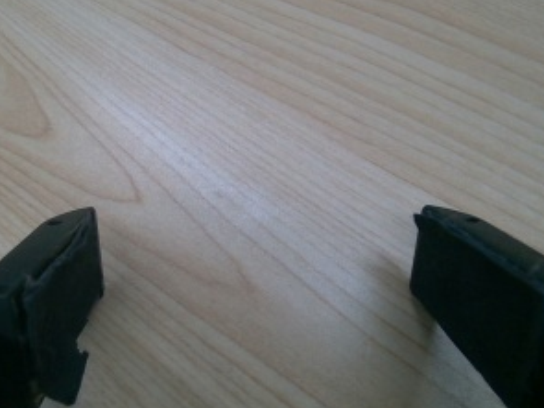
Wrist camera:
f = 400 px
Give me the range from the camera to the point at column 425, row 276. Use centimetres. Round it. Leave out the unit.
9
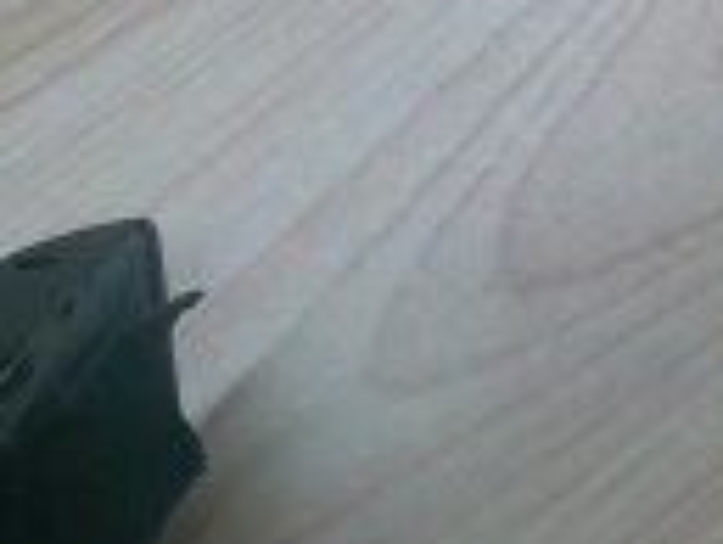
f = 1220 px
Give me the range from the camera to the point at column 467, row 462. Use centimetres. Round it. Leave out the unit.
10
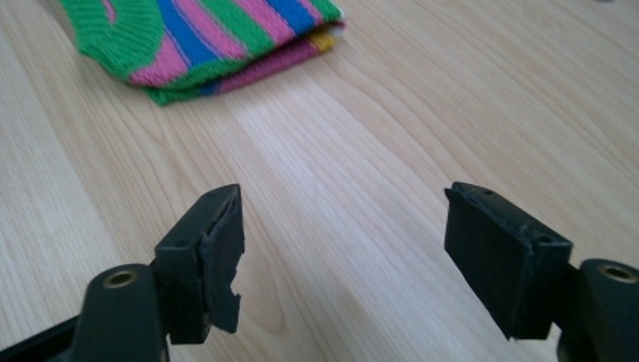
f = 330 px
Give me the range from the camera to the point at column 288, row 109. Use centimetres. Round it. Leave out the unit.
18
